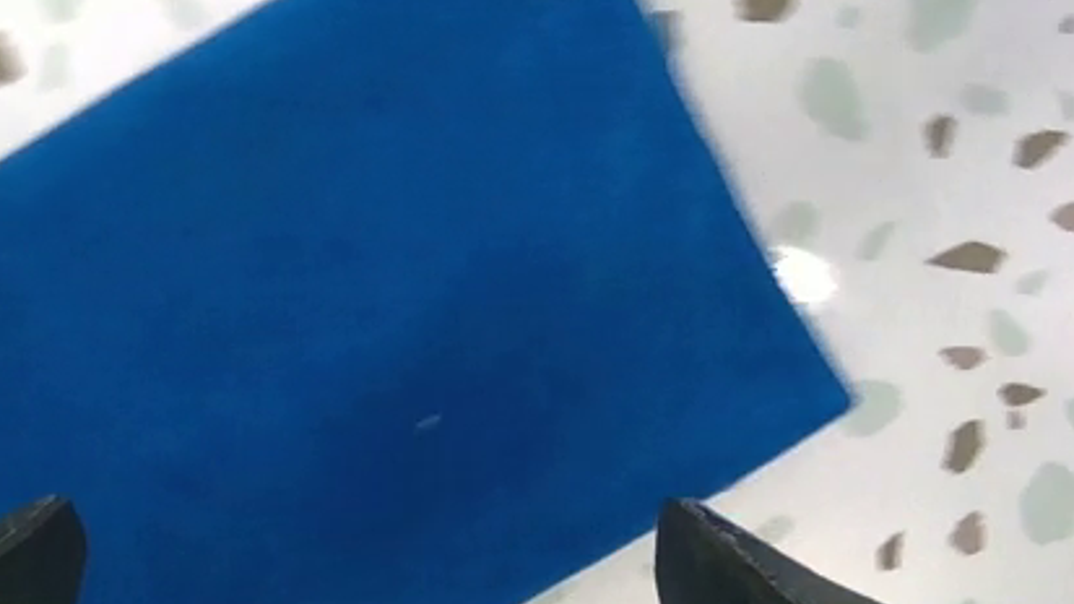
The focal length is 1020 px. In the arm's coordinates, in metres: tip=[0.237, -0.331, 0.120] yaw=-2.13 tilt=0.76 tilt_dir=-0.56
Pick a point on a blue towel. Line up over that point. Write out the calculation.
Blue towel: pixel (370, 313)
Spot straight below the gripper: (379, 423)
Gap right in the picture ≈ -0.002 m
Gap up in the picture ≈ 0.026 m
Picture right, in the arm's axes = (cos(yaw), sin(yaw)) = (cos(-2.13), sin(-2.13)) = (-0.531, -0.848)
Picture up, in the arm's axes = (-sin(yaw), cos(yaw)) = (0.848, -0.531)
Move = gap right × picture right + gap up × picture up = -0.002 × (-0.531, -0.848) + 0.026 × (0.848, -0.531) = (0.023, -0.012) m
Target = tip + move = (0.237, -0.331) + (0.023, -0.012) = (0.260, -0.343) m
Distance to move = √(0.023² + (-0.012)²) = 0.026 m
Lined up already (within 0.02 m)? 0.026 ≥ 0.02, so no
